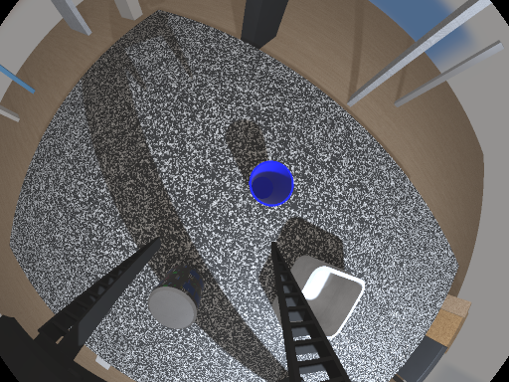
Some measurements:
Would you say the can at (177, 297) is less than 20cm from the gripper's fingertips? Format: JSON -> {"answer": true}
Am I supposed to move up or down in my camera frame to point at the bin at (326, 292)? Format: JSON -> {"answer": "down"}
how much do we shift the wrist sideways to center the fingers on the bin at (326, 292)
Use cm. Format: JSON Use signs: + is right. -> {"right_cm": 18.9}
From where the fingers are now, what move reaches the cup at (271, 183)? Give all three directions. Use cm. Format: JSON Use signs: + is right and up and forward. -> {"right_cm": 6.3, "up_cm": 0.4, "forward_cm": 22.4}
